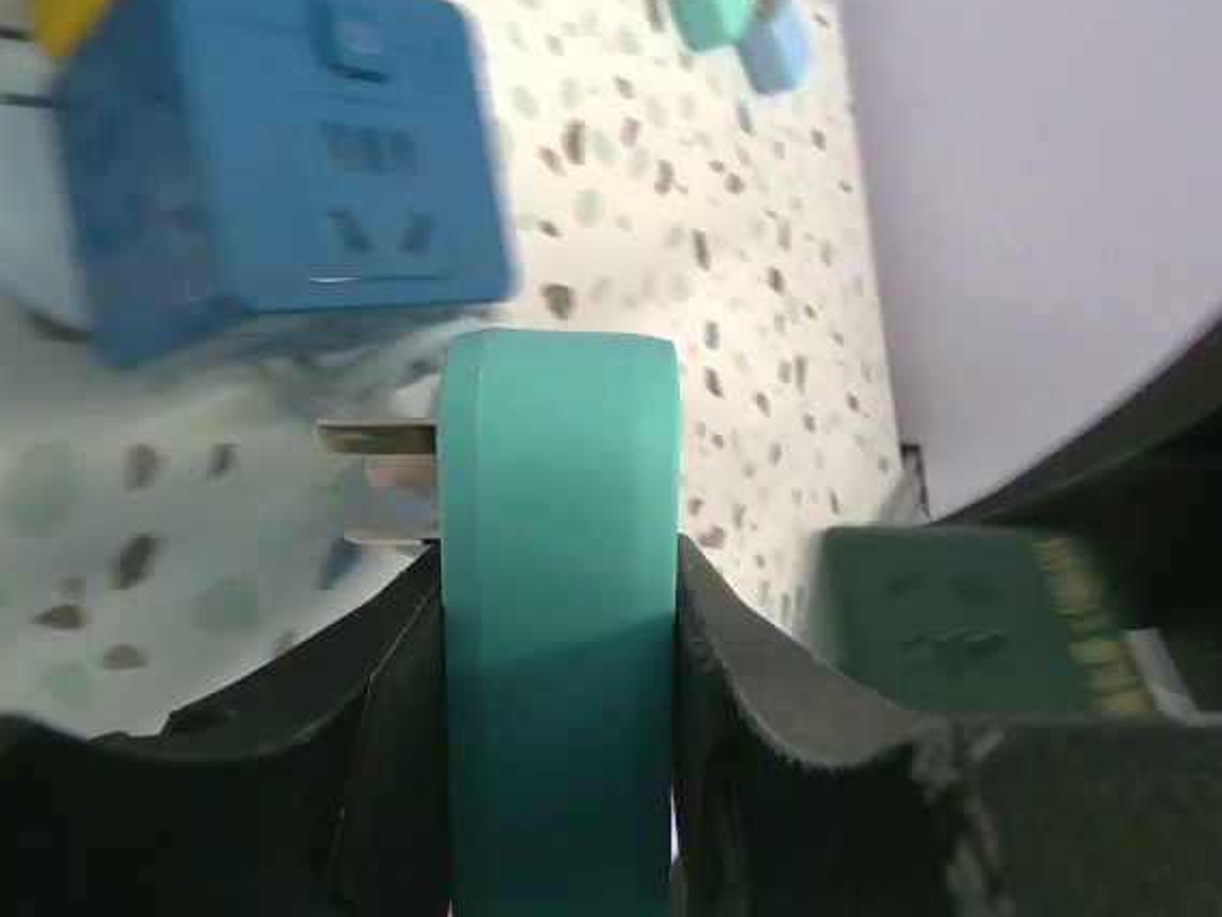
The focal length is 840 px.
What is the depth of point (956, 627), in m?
0.157
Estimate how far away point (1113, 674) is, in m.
0.147
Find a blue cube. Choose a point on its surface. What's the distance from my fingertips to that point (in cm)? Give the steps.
Where the fingertips would meet: pixel (569, 546), depth: about 14.8 cm
Blue cube: pixel (270, 110), depth: about 12.8 cm
Ahead = object depth - fingertip depth = 12.8 - 14.8 = -2.0 cm
Right of the fingertips: about -4.5 cm
Down from the fingertips: about -7.0 cm
Straight-line distance = sqrt(ahead^2 + right^2 + down^2) = sqrt((-2.0)^2 + (-4.5)^2 + (-7.0)^2) = 8.6 cm
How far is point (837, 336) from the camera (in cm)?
62.1
